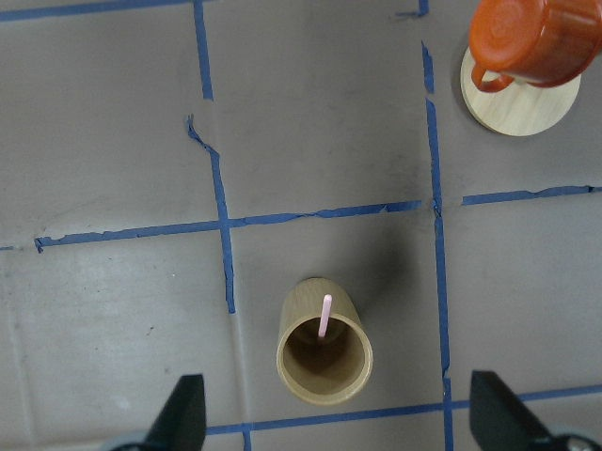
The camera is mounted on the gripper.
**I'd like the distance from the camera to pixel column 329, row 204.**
Maybe 478 mm.

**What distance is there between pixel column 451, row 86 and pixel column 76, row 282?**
Close to 462 mm.

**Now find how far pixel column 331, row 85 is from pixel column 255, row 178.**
Roughly 129 mm in a straight line.

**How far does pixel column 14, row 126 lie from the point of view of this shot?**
Estimated at 459 mm.

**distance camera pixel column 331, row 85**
Pixel column 331, row 85 sits about 464 mm away.

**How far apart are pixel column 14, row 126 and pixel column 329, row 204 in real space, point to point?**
Roughly 346 mm.

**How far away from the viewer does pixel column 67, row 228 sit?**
I'd say 473 mm.

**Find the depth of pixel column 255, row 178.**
Estimated at 473 mm.

